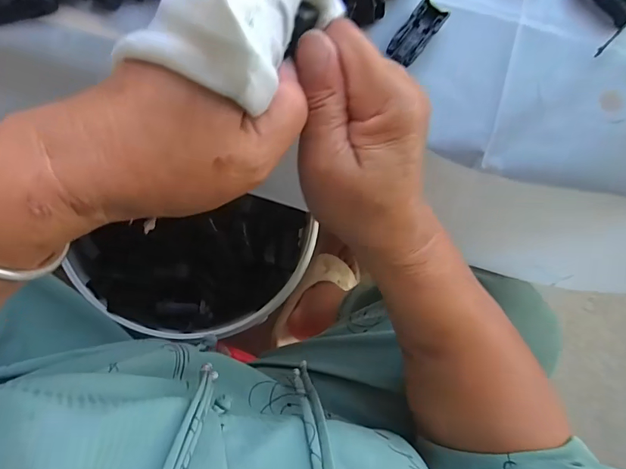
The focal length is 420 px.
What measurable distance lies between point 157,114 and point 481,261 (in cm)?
25.7

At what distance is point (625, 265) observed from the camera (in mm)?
292

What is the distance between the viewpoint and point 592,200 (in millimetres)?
303

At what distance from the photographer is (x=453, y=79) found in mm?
297

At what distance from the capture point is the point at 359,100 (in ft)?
0.59

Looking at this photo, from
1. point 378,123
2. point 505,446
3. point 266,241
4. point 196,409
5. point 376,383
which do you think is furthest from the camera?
point 266,241

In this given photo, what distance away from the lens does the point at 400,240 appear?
208 mm

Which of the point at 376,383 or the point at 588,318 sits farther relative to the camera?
the point at 588,318

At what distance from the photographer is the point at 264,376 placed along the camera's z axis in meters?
0.32

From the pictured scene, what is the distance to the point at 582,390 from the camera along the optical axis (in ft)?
2.92

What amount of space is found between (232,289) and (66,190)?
0.33 meters

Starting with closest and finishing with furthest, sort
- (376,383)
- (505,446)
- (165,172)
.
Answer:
(165,172) < (505,446) < (376,383)

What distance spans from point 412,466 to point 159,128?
209 millimetres

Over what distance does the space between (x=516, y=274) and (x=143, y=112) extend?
0.28 m

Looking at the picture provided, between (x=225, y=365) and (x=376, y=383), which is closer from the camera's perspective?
(x=225, y=365)

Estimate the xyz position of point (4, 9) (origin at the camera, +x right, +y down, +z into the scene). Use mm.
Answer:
(-198, -144, 260)

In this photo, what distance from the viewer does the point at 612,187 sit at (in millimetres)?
305

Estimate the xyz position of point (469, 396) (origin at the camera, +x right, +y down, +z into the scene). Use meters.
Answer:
(0.087, 0.091, 0.242)

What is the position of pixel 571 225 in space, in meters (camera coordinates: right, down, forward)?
(0.174, -0.005, 0.300)

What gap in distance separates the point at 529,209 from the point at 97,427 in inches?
11.43

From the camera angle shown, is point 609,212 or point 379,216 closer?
point 379,216

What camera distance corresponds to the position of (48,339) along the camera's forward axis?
1.175 feet

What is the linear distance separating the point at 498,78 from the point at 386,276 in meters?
0.17
